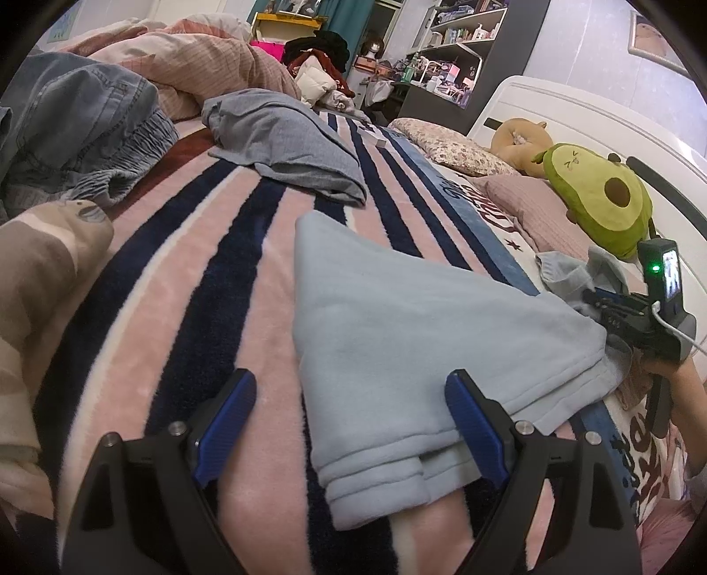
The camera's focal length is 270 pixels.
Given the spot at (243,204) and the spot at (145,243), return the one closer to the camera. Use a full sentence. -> Between the spot at (243,204) and the spot at (145,243), the one closer to the camera is the spot at (145,243).
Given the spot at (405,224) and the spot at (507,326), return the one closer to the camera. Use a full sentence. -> Between the spot at (405,224) and the spot at (507,326), the one closer to the camera is the spot at (507,326).
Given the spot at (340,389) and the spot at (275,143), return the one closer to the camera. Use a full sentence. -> Between the spot at (340,389) and the spot at (275,143), the one closer to the camera is the spot at (340,389).
